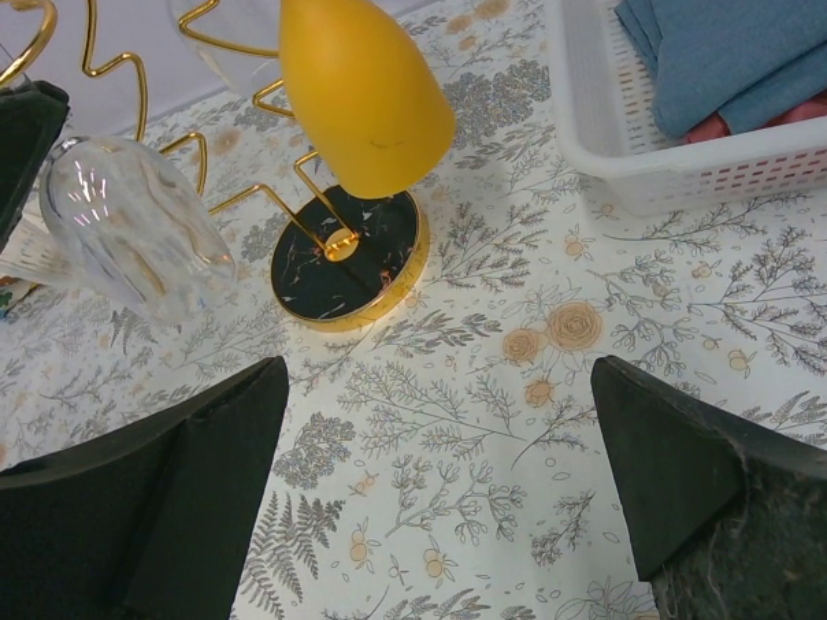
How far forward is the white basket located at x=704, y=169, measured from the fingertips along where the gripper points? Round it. about 16 centimeters
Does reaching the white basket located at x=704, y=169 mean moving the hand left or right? right
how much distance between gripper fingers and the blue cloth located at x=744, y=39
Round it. about 32 centimeters
